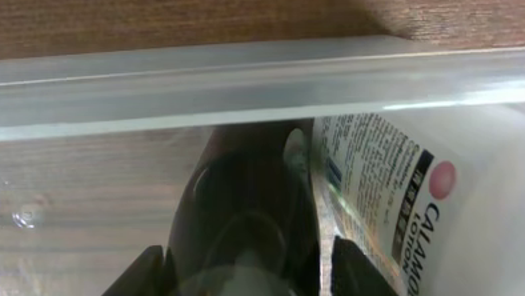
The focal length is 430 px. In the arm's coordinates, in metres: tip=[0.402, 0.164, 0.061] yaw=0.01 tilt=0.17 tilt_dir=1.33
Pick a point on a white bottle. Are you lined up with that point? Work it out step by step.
White bottle: pixel (489, 231)
Where the gripper would land: (224, 154)
Offset right in the image ≈ 0.037 m
Offset up in the image ≈ 0.025 m, after correcting for the viewing angle (in raw pixels, the point is below the landing spot)
Image right, in the arm's axes = (cos(yaw), sin(yaw)) = (cos(0.01), sin(0.01)) = (1.000, 0.010)
Image up, in the arm's axes = (-sin(yaw), cos(yaw)) = (-0.010, 1.000)
Move = offset right × image right + offset up × image up = 0.037 × (1.000, 0.010) + 0.025 × (-0.010, 1.000) = (0.037, 0.025) m
Target = tip + move = (0.402, 0.164) + (0.037, 0.025) = (0.439, 0.189) m
Distance to move = √(0.037² + 0.025²) = 0.045 m
Lined up (within 0.02 m)? 0.045 ≥ 0.02, so no
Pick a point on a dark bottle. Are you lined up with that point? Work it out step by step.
Dark bottle: pixel (243, 206)
Where the gripper would land: (224, 154)
Offset right in the image ≈ 0.003 m
Offset up in the image ≈ 0.014 m, after correcting for the viewing angle (in raw pixels, the point is below the landing spot)
Image right, in the arm's axes = (cos(yaw), sin(yaw)) = (cos(0.01), sin(0.01)) = (1.000, 0.010)
Image up, in the arm's axes = (-sin(yaw), cos(yaw)) = (-0.010, 1.000)
Move = offset right × image right + offset up × image up = 0.003 × (1.000, 0.010) + 0.014 × (-0.010, 1.000) = (0.003, 0.014) m
Target = tip + move = (0.402, 0.164) + (0.003, 0.014) = (0.405, 0.178) m
Distance to move = √(0.003² + 0.014²) = 0.014 m
Lined up (within 0.02 m)? 0.014 < 0.02, so yes
